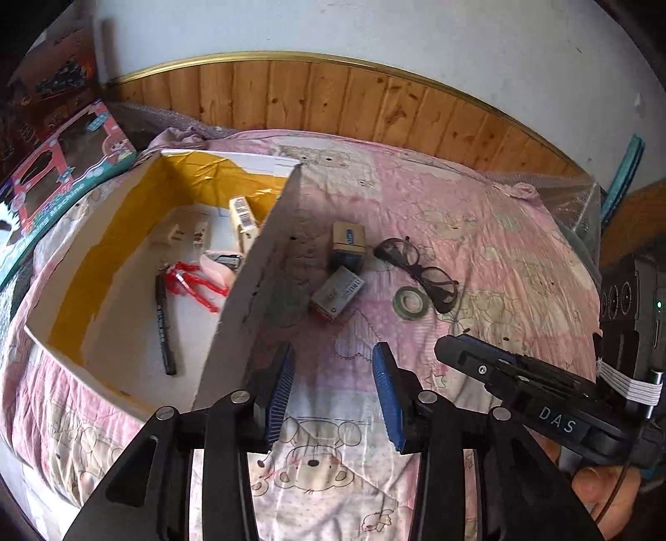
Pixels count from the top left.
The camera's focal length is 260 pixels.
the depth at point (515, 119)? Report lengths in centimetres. 47.2 cm.
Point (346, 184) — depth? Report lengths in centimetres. 47.9 cm.
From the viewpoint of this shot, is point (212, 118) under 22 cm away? No.
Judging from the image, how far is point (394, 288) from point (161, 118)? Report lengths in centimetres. 70.9 cm.
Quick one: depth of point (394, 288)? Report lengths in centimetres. 34.9 cm.
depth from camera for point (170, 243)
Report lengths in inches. 12.6 in.
